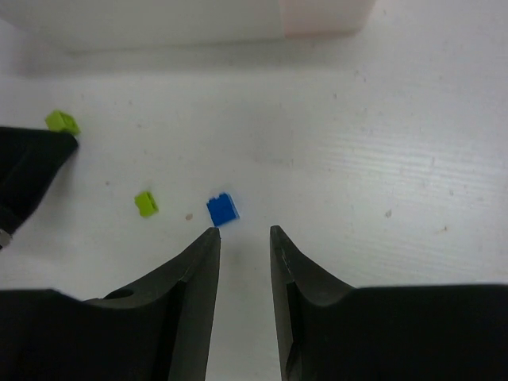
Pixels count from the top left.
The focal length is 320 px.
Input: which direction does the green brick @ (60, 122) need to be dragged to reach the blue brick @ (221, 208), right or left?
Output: Right.
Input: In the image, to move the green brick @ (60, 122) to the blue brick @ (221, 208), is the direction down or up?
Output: Down.
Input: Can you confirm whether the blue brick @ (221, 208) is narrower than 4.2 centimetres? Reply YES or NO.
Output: YES.
